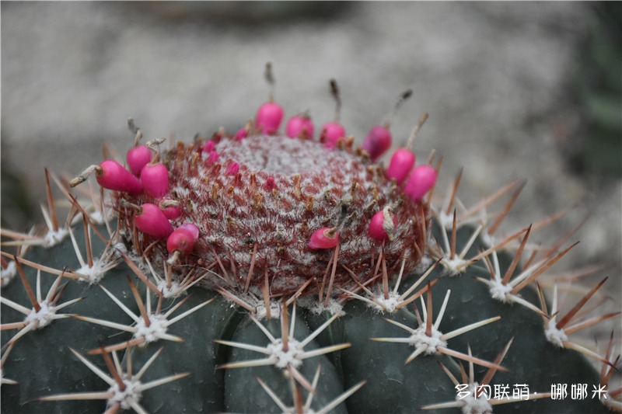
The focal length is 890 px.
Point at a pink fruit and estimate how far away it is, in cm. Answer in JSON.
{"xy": [117, 178], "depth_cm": 24.4}
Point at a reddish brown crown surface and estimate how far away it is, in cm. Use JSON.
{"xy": [281, 212], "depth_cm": 23.9}
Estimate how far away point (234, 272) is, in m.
0.233
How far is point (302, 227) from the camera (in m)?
0.237
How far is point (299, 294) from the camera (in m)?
0.235
